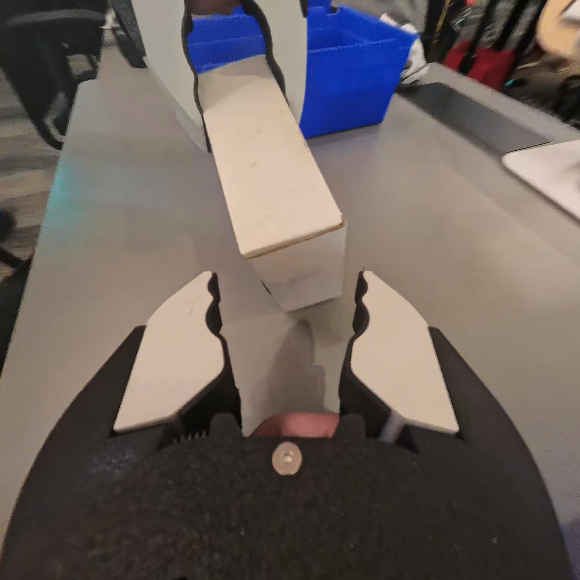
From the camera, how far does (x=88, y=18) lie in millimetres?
640

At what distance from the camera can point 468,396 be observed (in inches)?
2.55

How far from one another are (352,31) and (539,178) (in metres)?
0.38

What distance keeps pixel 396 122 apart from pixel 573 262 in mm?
315

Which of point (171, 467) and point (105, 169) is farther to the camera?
point (105, 169)

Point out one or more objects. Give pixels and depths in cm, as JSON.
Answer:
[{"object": "blue bin", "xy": [348, 78], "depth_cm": 32.2}, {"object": "grey table", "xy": [439, 251], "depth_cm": 25.0}]

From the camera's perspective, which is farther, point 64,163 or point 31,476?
point 64,163

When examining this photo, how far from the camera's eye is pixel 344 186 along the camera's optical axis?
311 millimetres

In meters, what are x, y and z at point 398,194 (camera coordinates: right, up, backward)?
(0.134, 0.117, -0.301)

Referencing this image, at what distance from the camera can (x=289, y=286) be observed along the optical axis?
0.16 m

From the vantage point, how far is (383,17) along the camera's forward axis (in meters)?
0.43

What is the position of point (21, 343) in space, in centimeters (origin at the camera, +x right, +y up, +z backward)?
(-22.1, -4.4, -20.0)

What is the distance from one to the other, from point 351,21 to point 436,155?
0.924 ft

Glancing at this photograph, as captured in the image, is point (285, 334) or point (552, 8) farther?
point (552, 8)

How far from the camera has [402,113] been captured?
42.1 centimetres

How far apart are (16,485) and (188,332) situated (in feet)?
0.60

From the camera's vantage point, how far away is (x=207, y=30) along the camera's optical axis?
38.2cm

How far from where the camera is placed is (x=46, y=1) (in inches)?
33.41
